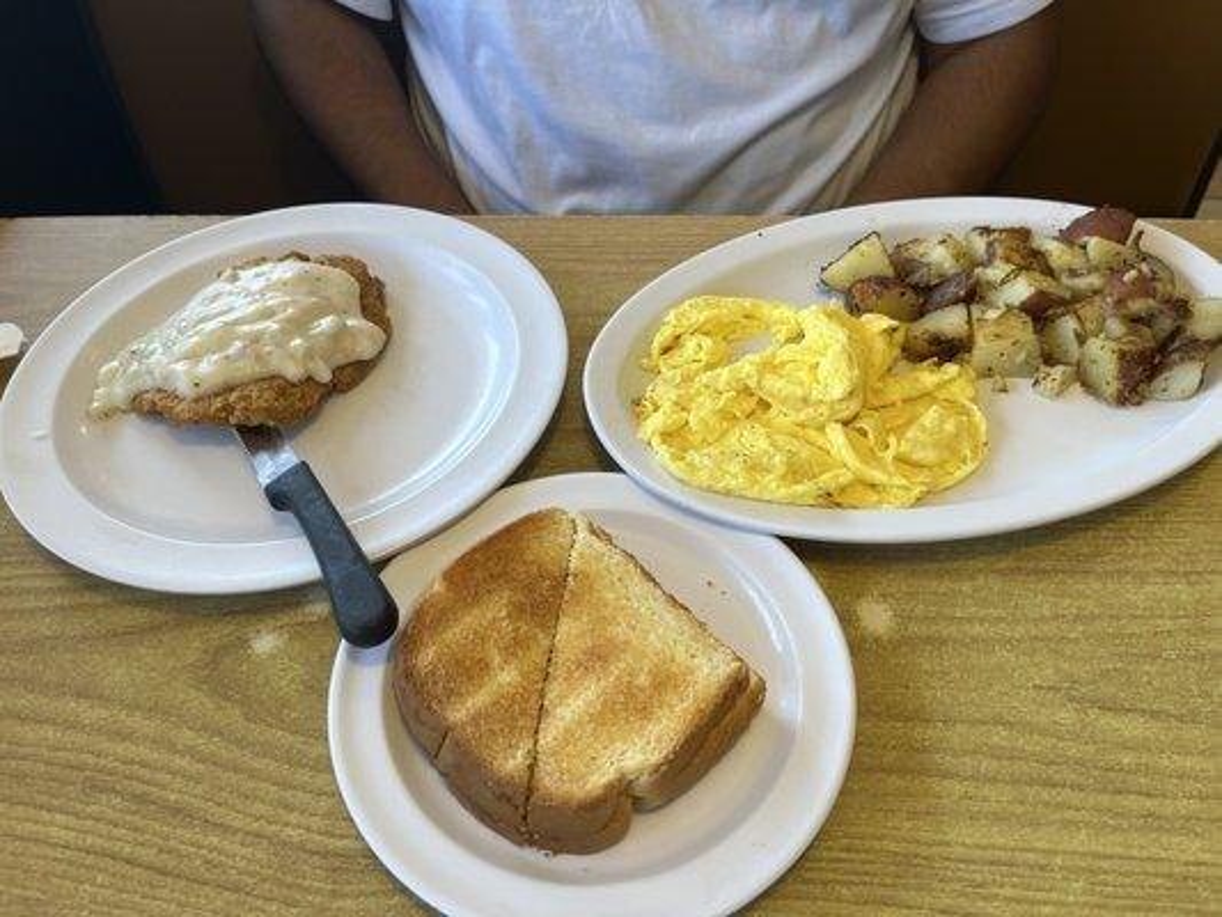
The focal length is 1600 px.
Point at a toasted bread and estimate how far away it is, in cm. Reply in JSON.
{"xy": [565, 684], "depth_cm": 52.8}
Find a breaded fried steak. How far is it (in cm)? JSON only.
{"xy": [269, 349], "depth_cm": 63.0}
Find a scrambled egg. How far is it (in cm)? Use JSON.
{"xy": [803, 406], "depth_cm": 60.8}
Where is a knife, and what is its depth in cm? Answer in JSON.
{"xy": [324, 537], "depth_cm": 56.9}
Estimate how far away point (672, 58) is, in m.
0.745
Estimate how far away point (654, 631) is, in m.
0.541
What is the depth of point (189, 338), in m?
0.642
